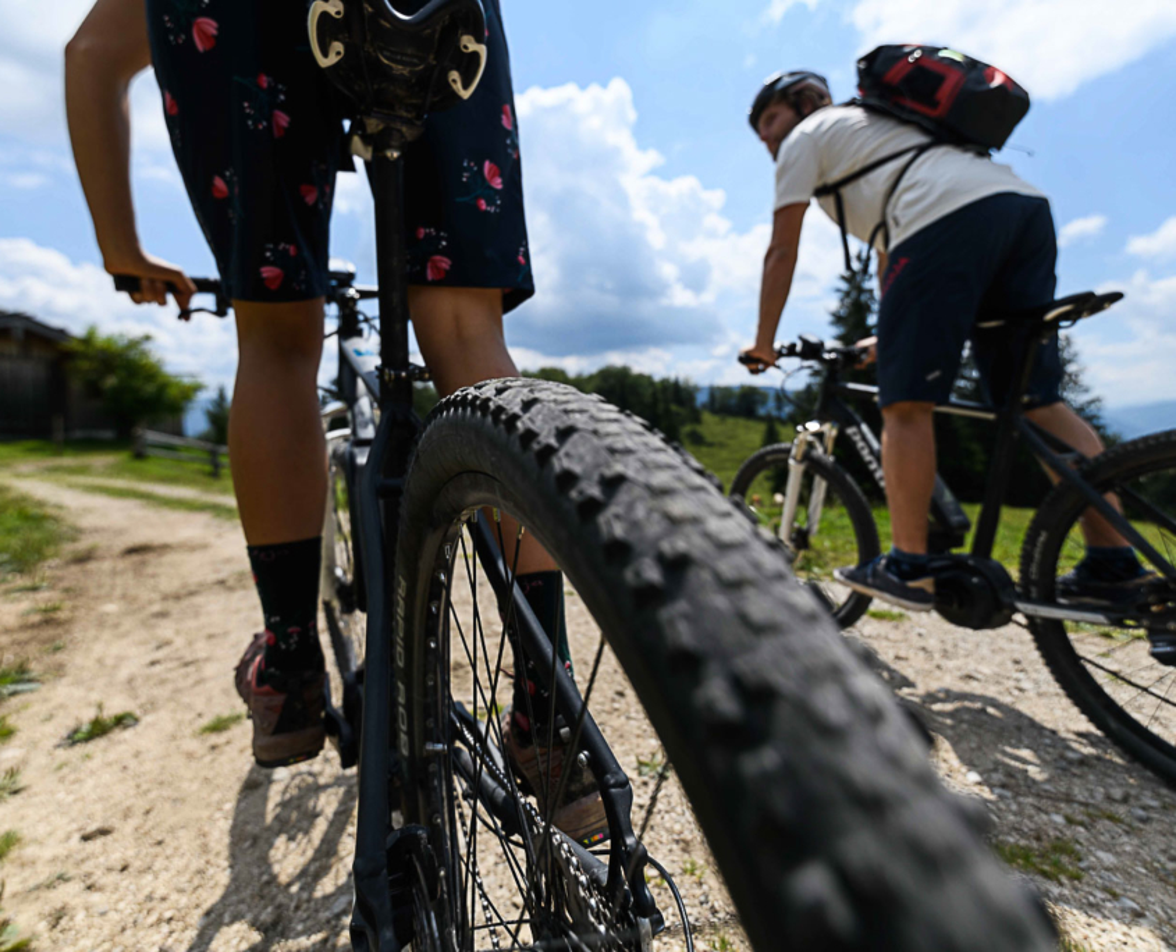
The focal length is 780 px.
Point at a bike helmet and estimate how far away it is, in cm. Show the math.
Location: (782, 88)
Opposite edges: (748, 114), (820, 74)
Size in pixels = sqrt((820 - 748)^2 + (114 - 74)^2) = 82 px
Real size: about 23.1 cm
Depth = focal length * real size / size in pixels = 780 * 23.1 / 82 = 219.7 cm
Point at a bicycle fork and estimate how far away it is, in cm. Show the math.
Location: (796, 478)
Opposite edges: (791, 549), (817, 421)
Size in pixels = sqrt((817 - 791)^2 + (549 - 421)^2) = 131 px
Real size: about 37.9 cm
Depth = focal length * real size / size in pixels = 780 * 37.9 / 131 = 225.7 cm
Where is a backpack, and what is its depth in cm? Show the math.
Location: (934, 109)
Opposite edges: (814, 192), (995, 67)
Size in pixels = sqrt((995 - 814)^2 + (192 - 67)^2) = 220 px
Real size: about 48.1 cm
Depth = focal length * real size / size in pixels = 780 * 48.1 / 220 = 170.5 cm
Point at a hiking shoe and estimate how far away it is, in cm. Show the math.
Location: (536, 784)
Opposite edges: (500, 721), (604, 839)
Size in pixels = sqrt((604 - 500)^2 + (839 - 721)^2) = 157 px
Real size: about 17.7 cm
Depth = focal length * real size / size in pixels = 780 * 17.7 / 157 = 87.9 cm
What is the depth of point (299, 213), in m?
1.067
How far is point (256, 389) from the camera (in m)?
1.123
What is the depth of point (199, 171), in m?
1.039
